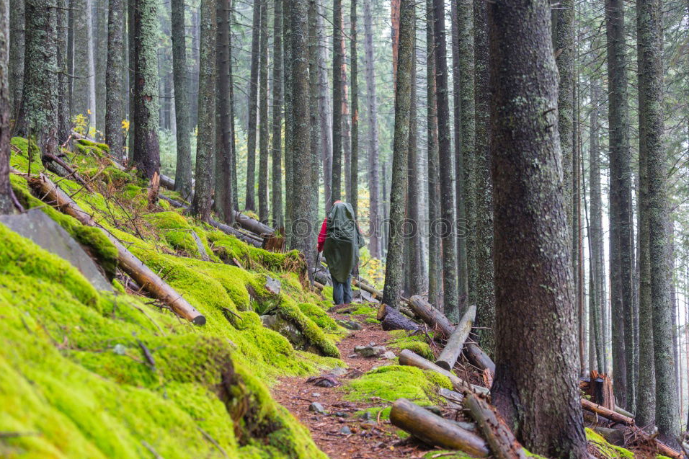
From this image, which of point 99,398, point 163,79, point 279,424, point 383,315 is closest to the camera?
point 99,398

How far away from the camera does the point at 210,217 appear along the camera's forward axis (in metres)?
12.6

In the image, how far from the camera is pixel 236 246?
10.2 metres

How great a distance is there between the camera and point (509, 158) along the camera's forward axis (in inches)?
186

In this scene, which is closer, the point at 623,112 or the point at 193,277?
the point at 193,277

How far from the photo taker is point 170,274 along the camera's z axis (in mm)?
5812

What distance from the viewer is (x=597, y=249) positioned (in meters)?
24.7

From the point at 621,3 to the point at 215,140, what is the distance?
1190 cm

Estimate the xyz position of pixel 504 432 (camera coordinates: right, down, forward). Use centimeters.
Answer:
(128, 162, 417)

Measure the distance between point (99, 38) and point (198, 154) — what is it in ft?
51.5

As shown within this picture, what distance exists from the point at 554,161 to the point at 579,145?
12995mm

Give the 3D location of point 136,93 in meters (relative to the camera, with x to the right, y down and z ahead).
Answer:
(-4.37, -2.86, 11.01)

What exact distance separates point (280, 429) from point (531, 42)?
151 inches

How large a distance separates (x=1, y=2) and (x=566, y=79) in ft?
30.8

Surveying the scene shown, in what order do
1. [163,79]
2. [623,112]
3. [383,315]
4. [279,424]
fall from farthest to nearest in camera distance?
[163,79] → [623,112] → [383,315] → [279,424]

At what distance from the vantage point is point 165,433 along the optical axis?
2262 mm

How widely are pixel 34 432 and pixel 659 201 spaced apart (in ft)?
33.6

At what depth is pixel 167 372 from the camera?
8.92ft

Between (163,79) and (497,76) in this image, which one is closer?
(497,76)

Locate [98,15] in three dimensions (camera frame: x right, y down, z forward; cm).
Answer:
(-1173, -1020, 2498)

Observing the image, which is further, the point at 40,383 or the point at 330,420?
the point at 330,420

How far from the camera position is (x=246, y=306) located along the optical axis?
6.57 m

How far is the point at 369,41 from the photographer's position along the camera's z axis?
2786cm
